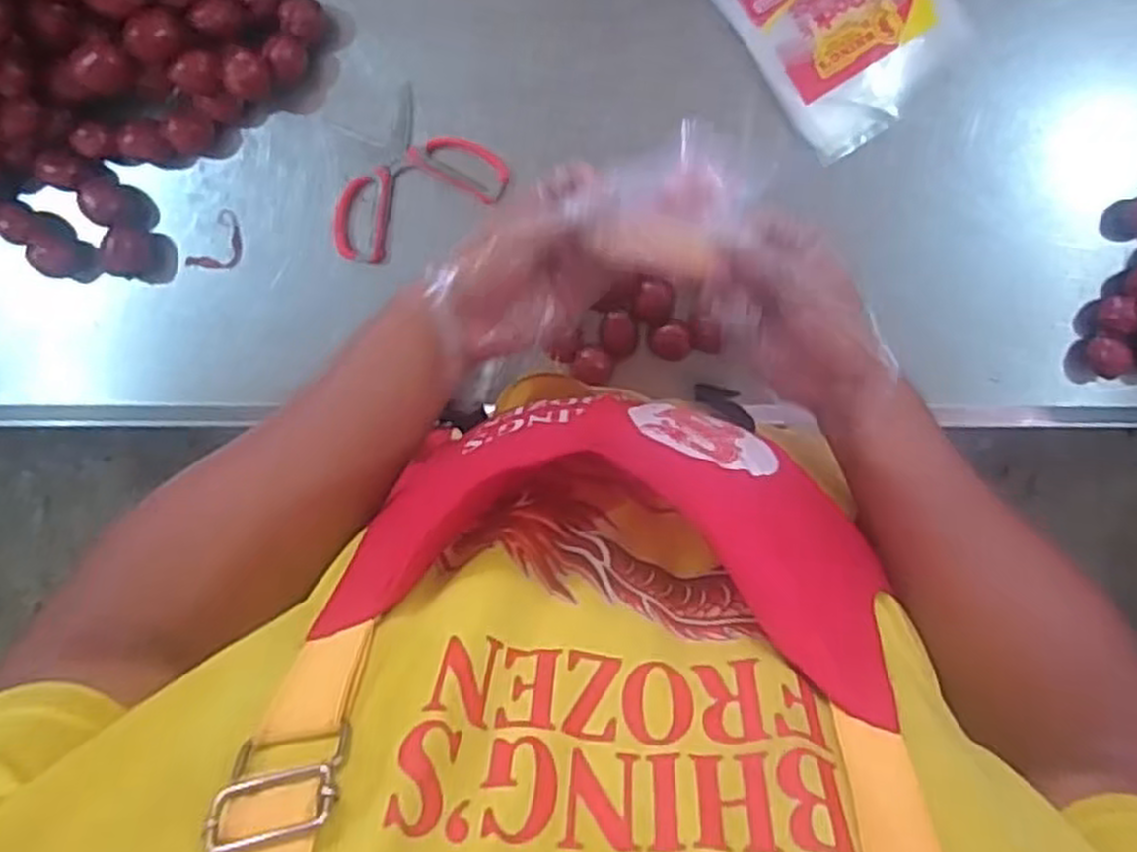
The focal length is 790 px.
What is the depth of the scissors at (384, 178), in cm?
63.4
